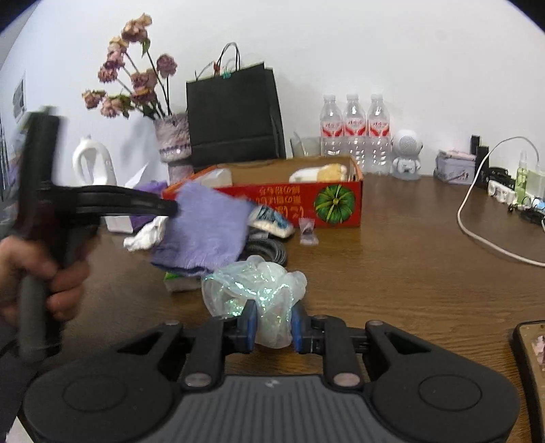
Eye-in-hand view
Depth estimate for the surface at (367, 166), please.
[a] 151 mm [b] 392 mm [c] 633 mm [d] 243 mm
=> c
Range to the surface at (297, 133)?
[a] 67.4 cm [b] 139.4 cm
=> a
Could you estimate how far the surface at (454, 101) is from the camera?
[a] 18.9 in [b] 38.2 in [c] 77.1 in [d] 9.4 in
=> a
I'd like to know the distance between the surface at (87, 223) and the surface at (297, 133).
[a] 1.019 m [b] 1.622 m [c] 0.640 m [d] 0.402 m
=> c
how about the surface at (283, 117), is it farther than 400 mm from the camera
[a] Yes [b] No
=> a
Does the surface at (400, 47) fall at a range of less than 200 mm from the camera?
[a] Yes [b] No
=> b
